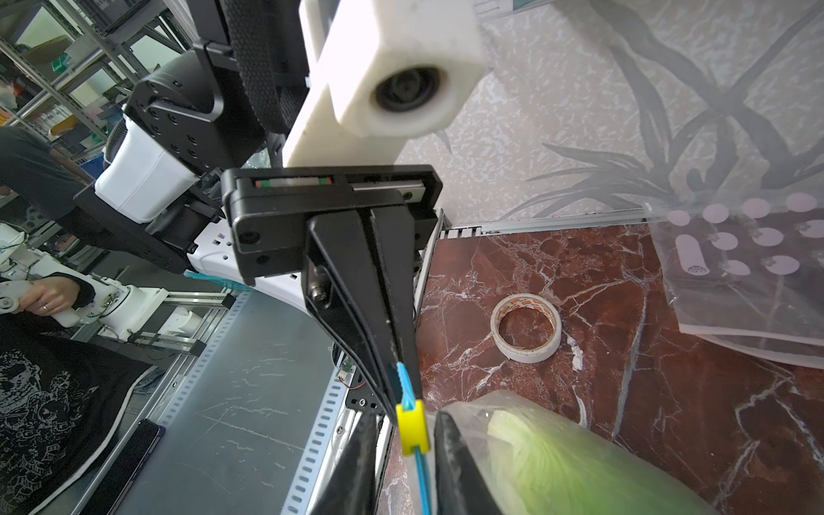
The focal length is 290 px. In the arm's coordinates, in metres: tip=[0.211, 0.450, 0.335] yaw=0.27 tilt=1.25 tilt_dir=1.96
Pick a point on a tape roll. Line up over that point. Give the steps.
Tape roll: pixel (519, 301)
Spot straight below the gripper: (404, 424)
Error right in the image ~ 0.078 m
Error up in the image ~ 0.237 m
Image right, in the arm's axes = (cos(yaw), sin(yaw)) = (cos(0.27), sin(0.27)) = (0.964, 0.267)
Image up, in the arm's axes = (-sin(yaw), cos(yaw)) = (-0.267, 0.964)
Move = error right * image right + error up * image up = 0.078 * (0.964, 0.267) + 0.237 * (-0.267, 0.964) = (0.012, 0.249) m
Target = tip + move = (0.211, 0.450) + (0.012, 0.249) = (0.223, 0.699) m
Length of the move = sqrt(0.012**2 + 0.249**2) = 0.249 m
Lined up already (within 0.02 m)? 0.249 >= 0.02, so no
